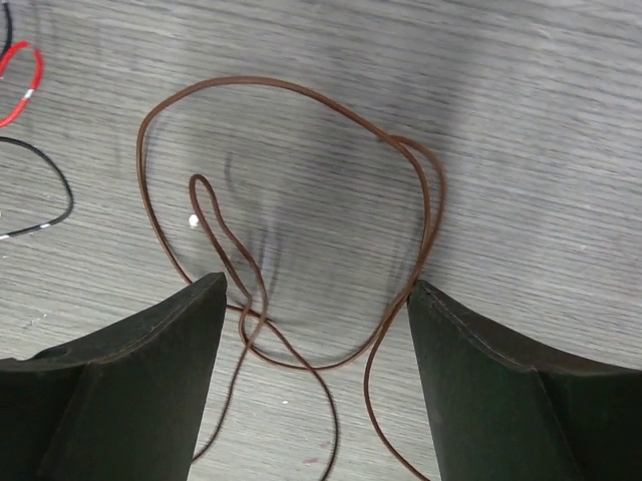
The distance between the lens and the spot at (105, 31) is 12.2 cm.
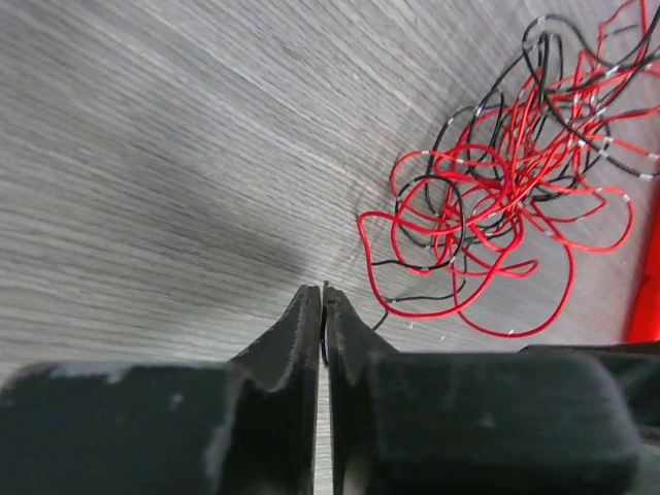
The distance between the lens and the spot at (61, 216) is 10.6 cm.
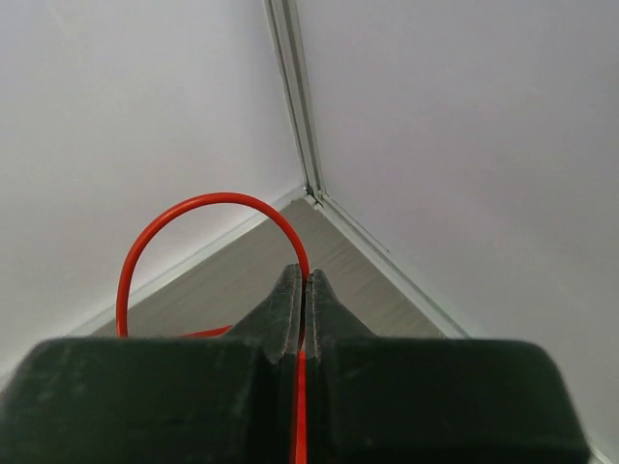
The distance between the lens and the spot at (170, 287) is 67.2 cm.
